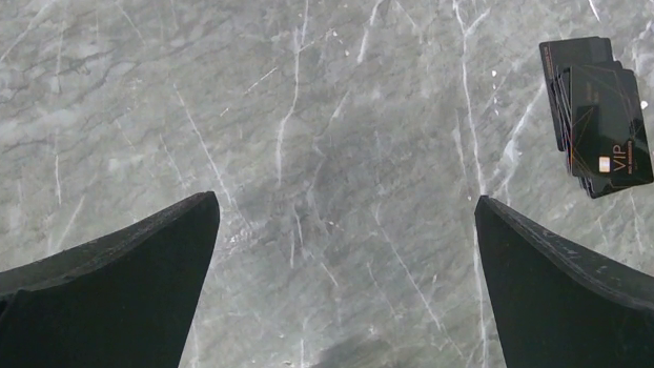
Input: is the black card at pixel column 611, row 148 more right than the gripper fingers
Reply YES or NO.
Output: YES
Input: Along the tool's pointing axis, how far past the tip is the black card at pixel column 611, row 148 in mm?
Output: Roughly 140 mm
